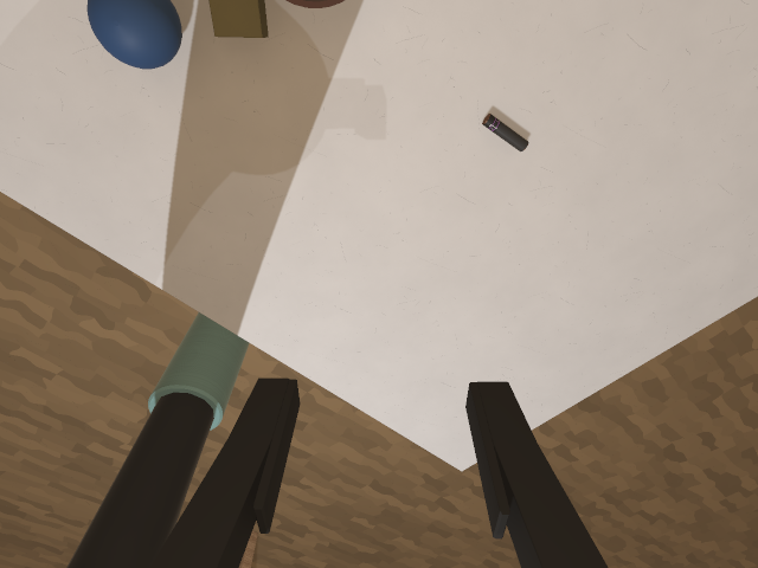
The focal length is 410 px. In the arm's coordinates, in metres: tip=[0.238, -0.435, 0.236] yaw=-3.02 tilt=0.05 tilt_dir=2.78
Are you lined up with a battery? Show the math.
Battery: at (505, 133)
Going straight down, the gripper lands at: (371, 154)
Offset right in the image ≈ 0.114 m
Offset up in the image ≈ 0.020 m
Image right, in the arm's axes = (cos(yaw), sin(yaw)) = (cos(-3.02), sin(-3.02)) = (-0.993, -0.121)
Image up, in the arm's axes = (-sin(yaw), cos(yaw)) = (0.121, -0.993)
Move = offset right · image right + offset up · image up = 0.114 · (-0.993, -0.121) + 0.020 · (0.121, -0.993) = (-0.111, -0.034) m
Target = tip + move = (0.238, -0.435) + (-0.111, -0.034) = (0.127, -0.469) m
Length of the move = √((-0.111)² + (-0.034)²) = 0.116 m
Lined up (within 0.02 m)? 0.116 ≥ 0.02, so no
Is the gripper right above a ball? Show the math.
Ball: at (136, 30)
Going straight down, the gripper lands at: (371, 154)
Offset right in the image ≈ -0.153 m
Offset up in the image ≈ 0.094 m
Image right, in the arm's axes = (cos(yaw), sin(yaw)) = (cos(-3.02), sin(-3.02)) = (-0.993, -0.121)
Image up, in the arm's axes = (-sin(yaw), cos(yaw)) = (0.121, -0.993)
Move = offset right · image right + offset up · image up = -0.153 · (-0.993, -0.121) + 0.094 · (0.121, -0.993) = (0.163, -0.075) m
Target = tip + move = (0.238, -0.435) + (0.163, -0.075) = (0.401, -0.510) m
Length of the move = √(0.163² + (-0.075)²) = 0.179 m
Lined up (within 0.02 m)? 0.179 ≥ 0.02, so no
